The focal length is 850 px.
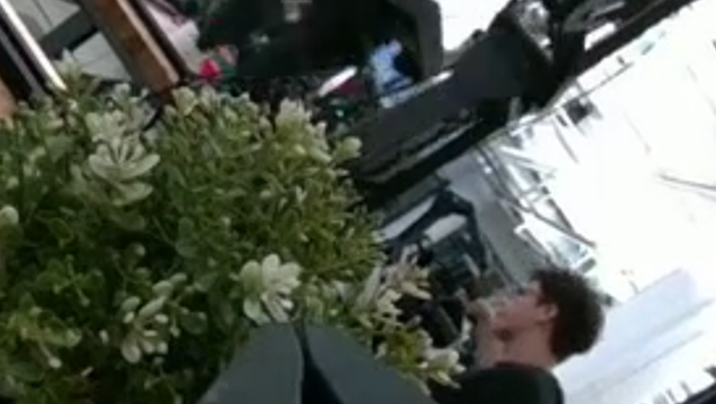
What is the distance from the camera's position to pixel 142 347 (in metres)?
0.223

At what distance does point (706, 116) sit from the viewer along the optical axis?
417.5 cm

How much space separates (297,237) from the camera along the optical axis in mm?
257

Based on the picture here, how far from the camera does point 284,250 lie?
0.252m

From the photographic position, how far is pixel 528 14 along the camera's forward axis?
0.588 metres

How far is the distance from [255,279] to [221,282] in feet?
0.040

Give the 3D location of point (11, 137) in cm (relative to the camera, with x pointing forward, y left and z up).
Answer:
(25.2, 10.7, 2.0)

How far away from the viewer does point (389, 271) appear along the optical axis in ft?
0.960

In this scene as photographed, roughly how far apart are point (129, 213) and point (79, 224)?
0.59 inches

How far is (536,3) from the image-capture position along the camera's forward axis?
1.930ft

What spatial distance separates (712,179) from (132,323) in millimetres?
4300

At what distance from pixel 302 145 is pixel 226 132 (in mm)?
25

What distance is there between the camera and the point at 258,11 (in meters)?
0.563

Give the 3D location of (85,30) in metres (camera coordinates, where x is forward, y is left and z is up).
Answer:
(1.915, 0.636, 0.400)

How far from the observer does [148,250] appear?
24.9 centimetres

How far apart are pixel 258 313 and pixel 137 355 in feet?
0.112

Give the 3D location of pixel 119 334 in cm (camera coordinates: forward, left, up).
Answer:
(22.6, 6.6, -3.7)

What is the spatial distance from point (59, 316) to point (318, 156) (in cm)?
9.4
